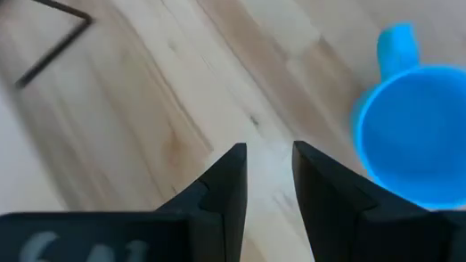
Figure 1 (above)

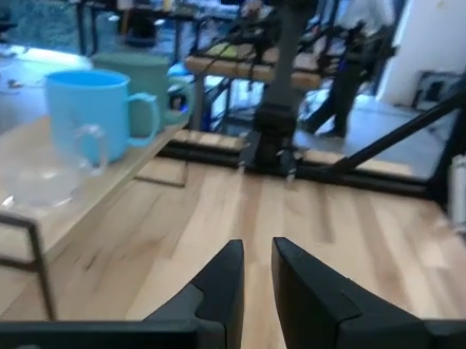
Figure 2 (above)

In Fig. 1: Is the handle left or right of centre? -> right
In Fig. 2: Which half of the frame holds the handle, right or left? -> left
